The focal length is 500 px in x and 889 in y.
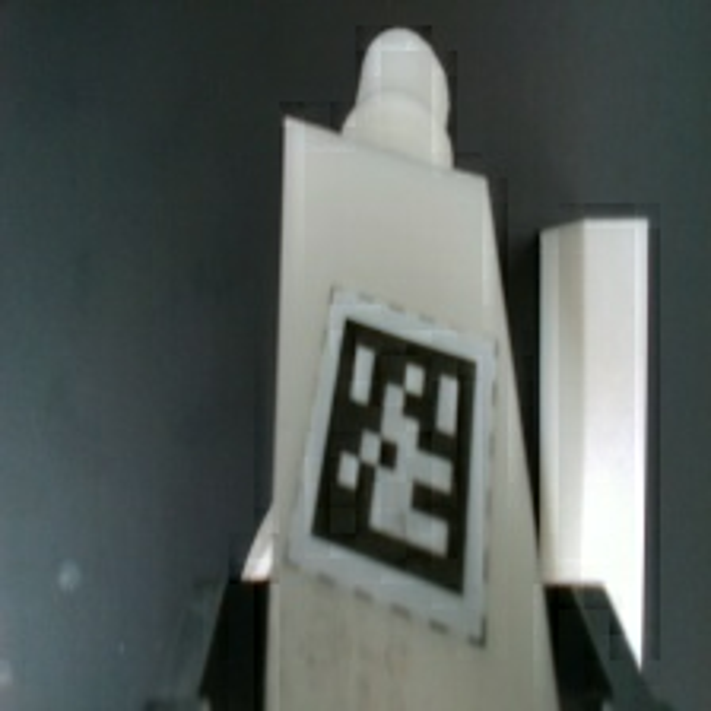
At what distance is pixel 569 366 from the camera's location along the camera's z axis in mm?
162

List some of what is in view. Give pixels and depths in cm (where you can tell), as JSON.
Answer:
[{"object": "white block", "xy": [595, 334], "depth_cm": 15.4}, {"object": "rounded peg", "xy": [398, 80]}, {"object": "held leg", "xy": [388, 382]}]

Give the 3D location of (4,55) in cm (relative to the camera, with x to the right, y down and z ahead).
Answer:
(-11.6, -5.4, 16.2)

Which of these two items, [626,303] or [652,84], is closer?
[626,303]

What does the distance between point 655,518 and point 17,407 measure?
22.7 cm

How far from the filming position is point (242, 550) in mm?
175

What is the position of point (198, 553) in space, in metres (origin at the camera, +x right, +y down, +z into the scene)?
(-0.056, 0.040, 0.174)

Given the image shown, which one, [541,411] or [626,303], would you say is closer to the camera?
[626,303]

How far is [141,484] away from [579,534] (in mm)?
144

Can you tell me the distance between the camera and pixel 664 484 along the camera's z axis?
0.188 metres

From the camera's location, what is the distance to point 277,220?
6.75 inches

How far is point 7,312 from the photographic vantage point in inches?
6.52

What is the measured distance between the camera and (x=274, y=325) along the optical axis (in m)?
0.173

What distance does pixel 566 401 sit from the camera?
0.164 m

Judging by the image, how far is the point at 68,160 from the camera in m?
0.165

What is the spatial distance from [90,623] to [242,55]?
4.74 inches
